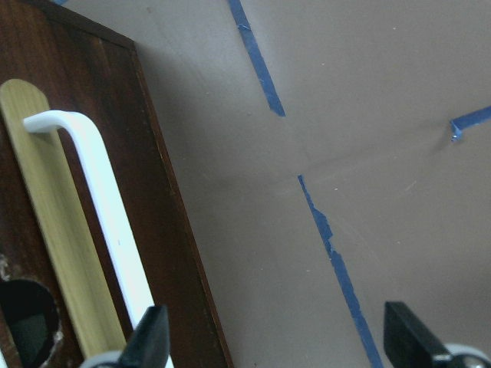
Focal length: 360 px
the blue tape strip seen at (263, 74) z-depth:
30.1cm
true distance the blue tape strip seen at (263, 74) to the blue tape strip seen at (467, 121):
16.3cm
